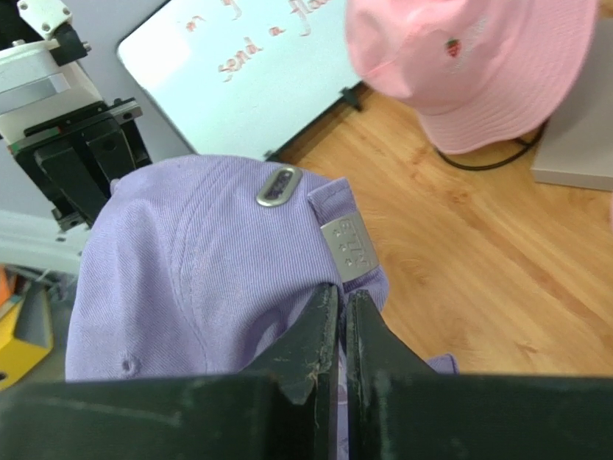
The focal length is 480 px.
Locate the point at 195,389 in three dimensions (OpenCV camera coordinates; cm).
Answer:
(-0.8, 1.1, 3.5)

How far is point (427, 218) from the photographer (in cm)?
56.8

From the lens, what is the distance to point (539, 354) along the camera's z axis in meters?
0.43

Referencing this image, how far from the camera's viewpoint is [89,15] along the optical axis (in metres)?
0.73

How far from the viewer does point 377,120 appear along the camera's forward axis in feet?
2.25

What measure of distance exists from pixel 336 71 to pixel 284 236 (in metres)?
0.61

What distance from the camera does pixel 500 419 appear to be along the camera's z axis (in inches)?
1.22

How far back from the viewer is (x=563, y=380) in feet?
0.11

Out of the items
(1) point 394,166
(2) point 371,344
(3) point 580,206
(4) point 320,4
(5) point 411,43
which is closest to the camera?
(2) point 371,344

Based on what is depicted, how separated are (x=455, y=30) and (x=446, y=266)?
0.814 feet

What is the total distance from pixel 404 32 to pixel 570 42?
0.15m

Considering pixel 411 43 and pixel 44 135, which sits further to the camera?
pixel 411 43

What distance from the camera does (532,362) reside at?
1.424 ft

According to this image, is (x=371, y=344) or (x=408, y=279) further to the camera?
(x=408, y=279)

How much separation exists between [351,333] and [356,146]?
0.60m

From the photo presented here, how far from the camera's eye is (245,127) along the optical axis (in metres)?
0.72

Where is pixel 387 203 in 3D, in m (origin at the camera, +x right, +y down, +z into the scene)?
(0.107, -0.034, 0.613)
